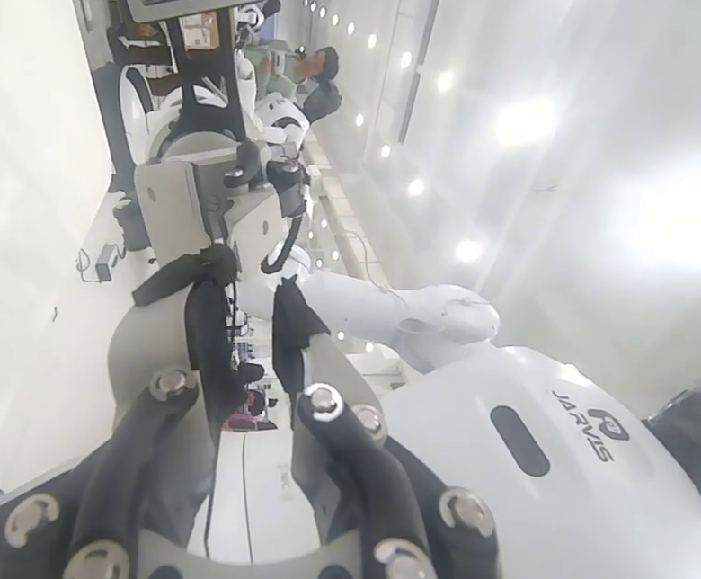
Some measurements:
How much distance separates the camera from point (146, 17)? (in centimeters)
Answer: 16.3 centimeters.
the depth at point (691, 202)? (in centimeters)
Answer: 371.5 centimeters.
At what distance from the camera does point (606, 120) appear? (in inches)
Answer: 163.1 inches.
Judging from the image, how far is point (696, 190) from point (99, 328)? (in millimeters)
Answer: 4388 millimeters.
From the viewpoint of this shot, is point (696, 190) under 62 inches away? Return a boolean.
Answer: False
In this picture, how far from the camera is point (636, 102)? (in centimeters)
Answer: 395.7 centimeters.
